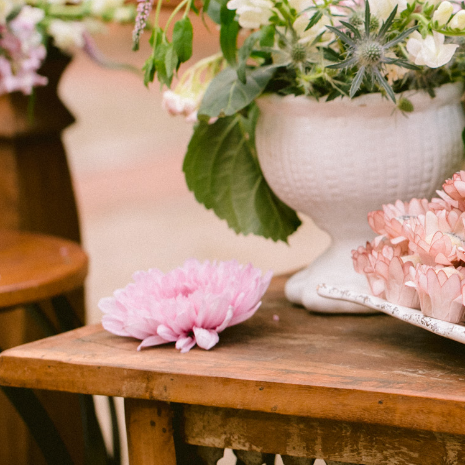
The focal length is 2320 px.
(1) Find the real distance, not the image one, between the white flower arrangement at (337,45) and the white ceramic pedestal vase at (353,171). Reply in plain English.
Solution: I'd say 0.09 m.
(2) How far into the scene is the white flower arrangement at (337,45), counting from the camera? Reply in plain English.
Solution: It's roughly 1.54 m from the lens.
(3) distance from camera to the white ceramic pedestal vase at (353,171)? Reply in plain English.
Solution: Depth: 1.57 m.
(4) How far off is the spot at (448,81) from whoever took this picture? Reply in plain English.
Solution: Close to 1.60 m.
(5) Compute the depth of the spot at (286,7) in camera coordinates. Reply in plain English.
Solution: It's 1.53 m away.
(6) what is distance between the spot at (286,7) and the spot at (448,81)
Reply in plain English.
Solution: Roughly 0.13 m.
(7) Looking at this photo, what's the depth of the spot at (303,120)? Reply in plain English.
Solution: Maybe 1.56 m.
